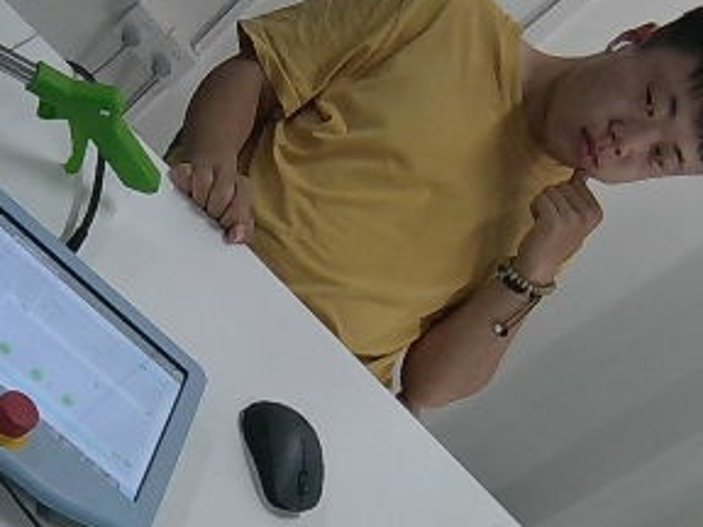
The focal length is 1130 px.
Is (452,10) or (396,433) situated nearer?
(396,433)

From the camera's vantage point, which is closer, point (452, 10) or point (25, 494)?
point (25, 494)

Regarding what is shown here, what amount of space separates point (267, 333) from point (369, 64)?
45.4 centimetres

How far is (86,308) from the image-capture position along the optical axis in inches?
33.17

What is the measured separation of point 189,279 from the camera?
1046 mm

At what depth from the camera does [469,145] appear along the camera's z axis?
4.596ft

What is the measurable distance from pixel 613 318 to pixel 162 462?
1880mm

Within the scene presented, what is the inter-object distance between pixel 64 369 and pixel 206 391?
19.5 centimetres

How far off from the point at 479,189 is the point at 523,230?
0.091 metres

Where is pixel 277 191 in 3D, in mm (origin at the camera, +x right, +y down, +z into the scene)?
(-89, -86, 1353)

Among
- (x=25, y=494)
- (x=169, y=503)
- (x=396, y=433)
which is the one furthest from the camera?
(x=396, y=433)

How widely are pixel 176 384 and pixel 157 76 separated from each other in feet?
5.275

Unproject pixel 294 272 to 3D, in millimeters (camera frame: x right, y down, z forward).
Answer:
(-68, 10, 1338)

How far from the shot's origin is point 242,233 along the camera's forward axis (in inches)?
45.67

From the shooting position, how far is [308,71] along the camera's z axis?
1.409 m

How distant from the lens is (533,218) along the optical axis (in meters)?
1.397

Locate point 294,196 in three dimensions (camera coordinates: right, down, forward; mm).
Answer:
(-69, -80, 1350)

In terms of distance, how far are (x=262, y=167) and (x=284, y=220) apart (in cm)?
8.1

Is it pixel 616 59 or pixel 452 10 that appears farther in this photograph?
pixel 452 10

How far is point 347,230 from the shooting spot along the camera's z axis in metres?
1.357

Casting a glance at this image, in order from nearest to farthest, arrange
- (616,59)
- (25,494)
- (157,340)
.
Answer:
1. (25,494)
2. (157,340)
3. (616,59)

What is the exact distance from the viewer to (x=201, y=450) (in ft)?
2.946

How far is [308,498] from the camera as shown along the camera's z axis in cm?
93.5
